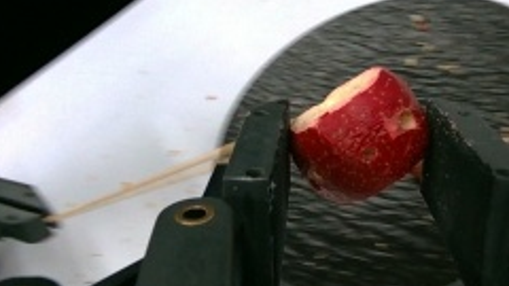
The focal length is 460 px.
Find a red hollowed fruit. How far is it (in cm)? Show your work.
Location: (359, 134)
Endpoints: (304, 176), (416, 101)
Size in the image = sqrt((416 - 304)^2 + (176 - 101)^2) = 135 px
Actual size ≈ 2.7 cm
Depth = focal length * actual size / size in the image = 460 * 2.7 / 135 = 9.2 cm
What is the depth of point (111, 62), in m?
0.472
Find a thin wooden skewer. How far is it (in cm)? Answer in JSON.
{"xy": [153, 181], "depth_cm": 33.0}
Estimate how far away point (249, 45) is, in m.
0.397
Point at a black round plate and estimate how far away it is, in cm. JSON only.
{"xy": [476, 56], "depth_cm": 27.1}
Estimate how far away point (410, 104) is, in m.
0.091
